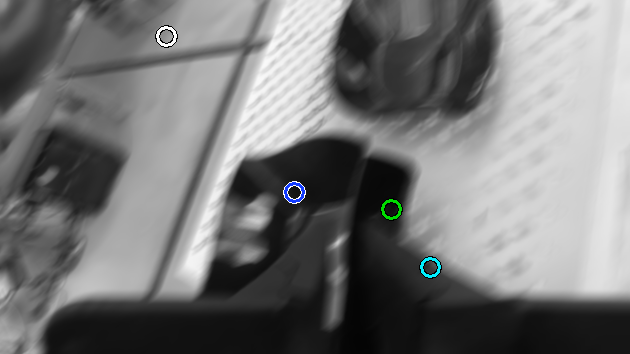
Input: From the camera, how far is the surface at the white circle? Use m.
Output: 2.81 m.
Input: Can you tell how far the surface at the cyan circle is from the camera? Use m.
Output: 0.07 m.
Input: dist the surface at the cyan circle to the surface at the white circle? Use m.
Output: 3.32 m.
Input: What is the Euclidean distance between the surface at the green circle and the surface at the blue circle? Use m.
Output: 0.05 m.
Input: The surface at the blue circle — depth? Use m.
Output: 0.15 m.
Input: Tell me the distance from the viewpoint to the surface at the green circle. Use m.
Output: 0.11 m.
